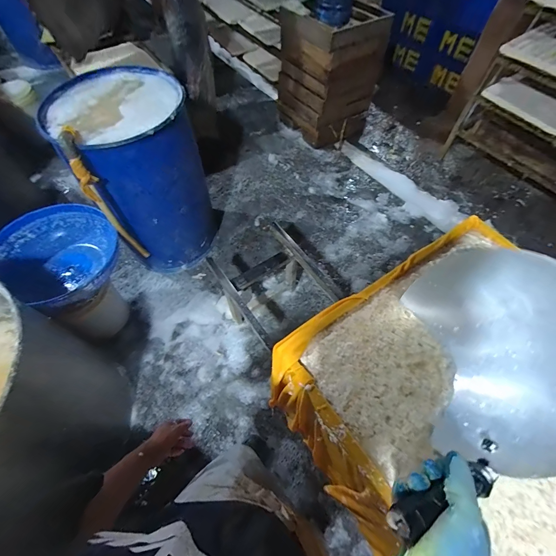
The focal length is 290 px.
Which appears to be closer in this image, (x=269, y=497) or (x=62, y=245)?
(x=269, y=497)

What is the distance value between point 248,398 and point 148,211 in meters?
1.033

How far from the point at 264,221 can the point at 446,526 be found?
72.58 inches

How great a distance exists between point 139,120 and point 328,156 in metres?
1.561

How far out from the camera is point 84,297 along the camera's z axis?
1.263 metres

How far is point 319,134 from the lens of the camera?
7.480 feet

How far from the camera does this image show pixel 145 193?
1315 millimetres

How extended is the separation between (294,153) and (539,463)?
96.85 inches

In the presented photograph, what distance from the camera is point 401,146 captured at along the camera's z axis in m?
2.430

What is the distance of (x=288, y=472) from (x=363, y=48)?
8.135 ft

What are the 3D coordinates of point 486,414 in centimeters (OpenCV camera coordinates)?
(31.5, 20.6, 44.3)

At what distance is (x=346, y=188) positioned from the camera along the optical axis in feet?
7.149

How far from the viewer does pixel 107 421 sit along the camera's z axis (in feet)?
4.209

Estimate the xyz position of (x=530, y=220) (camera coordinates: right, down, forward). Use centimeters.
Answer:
(176.4, -40.1, 204.9)

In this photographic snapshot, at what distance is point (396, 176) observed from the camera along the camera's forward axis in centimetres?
225.9

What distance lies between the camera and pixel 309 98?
220.9 centimetres

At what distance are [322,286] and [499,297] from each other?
4.365 ft

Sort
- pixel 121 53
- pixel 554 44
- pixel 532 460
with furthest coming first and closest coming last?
1. pixel 121 53
2. pixel 554 44
3. pixel 532 460

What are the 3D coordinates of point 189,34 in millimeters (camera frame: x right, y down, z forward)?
(-539, -1493, 1797)

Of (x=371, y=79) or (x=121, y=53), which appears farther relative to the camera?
(x=371, y=79)

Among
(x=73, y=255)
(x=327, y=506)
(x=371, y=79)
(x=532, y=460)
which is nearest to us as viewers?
(x=532, y=460)

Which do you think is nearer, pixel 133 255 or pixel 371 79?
pixel 133 255

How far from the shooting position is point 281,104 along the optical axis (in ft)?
8.066
